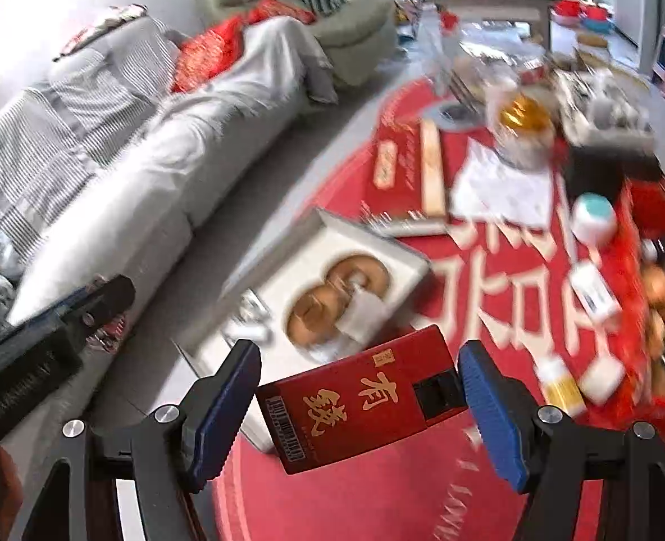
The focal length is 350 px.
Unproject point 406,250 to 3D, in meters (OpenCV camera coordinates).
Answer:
(0.091, -0.024, 0.418)

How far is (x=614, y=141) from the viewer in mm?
357

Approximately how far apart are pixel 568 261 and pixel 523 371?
0.17m

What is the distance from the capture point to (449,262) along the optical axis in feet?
1.40

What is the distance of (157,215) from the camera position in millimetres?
934

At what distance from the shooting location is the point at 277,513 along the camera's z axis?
290 mm

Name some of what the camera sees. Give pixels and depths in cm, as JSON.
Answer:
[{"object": "round red mat", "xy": [384, 533], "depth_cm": 25.3}, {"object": "tray", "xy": [406, 264], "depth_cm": 43.5}, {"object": "red box", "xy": [361, 407], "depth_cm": 10.1}]

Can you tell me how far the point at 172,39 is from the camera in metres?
1.39

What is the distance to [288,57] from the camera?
50.67 inches

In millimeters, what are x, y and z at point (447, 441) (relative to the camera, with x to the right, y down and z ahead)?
(108, 168, 295)

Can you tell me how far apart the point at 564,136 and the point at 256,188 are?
1.21 m

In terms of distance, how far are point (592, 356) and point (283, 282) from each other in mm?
404

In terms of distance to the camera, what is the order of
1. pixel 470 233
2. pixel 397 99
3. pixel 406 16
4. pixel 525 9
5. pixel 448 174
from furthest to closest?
pixel 406 16 > pixel 525 9 > pixel 397 99 > pixel 448 174 > pixel 470 233

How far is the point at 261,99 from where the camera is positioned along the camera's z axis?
1.22 metres

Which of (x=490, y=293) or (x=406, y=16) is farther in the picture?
(x=406, y=16)

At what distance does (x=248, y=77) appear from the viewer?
1212 mm

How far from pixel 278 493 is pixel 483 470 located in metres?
0.20
